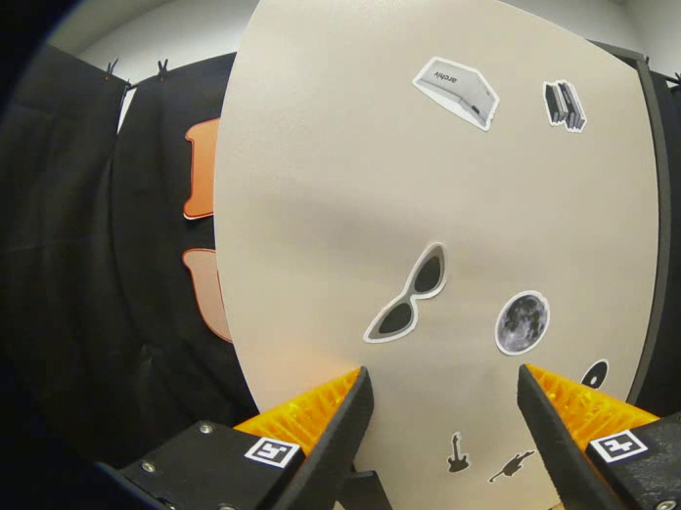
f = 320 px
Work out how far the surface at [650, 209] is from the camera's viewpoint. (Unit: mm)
~182 millimetres.
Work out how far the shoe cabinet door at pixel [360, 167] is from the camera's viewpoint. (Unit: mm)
~141 millimetres.
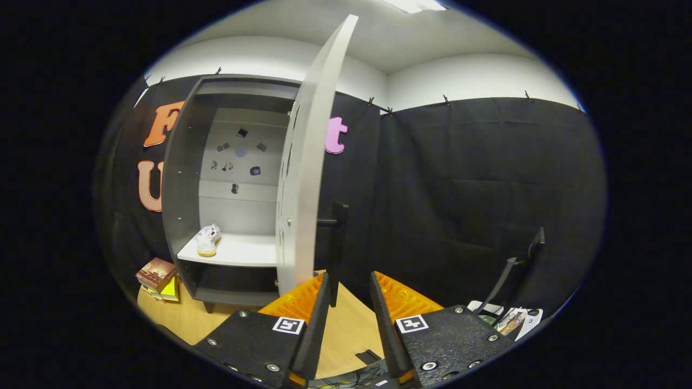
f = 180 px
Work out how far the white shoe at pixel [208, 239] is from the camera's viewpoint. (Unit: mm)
~378 millimetres.
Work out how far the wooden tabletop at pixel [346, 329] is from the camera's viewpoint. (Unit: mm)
~524 millimetres.
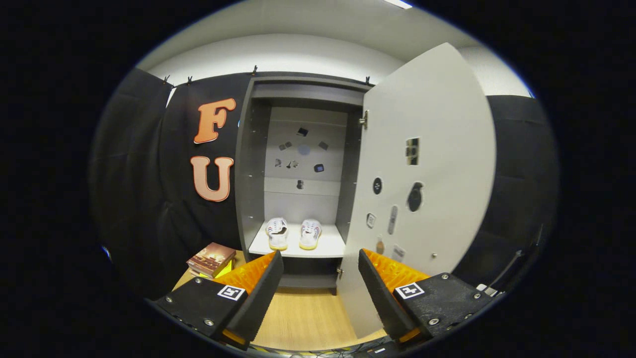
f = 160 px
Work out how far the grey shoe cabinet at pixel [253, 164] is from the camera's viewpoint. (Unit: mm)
~528 millimetres.
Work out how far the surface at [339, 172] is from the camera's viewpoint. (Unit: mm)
~732 millimetres.
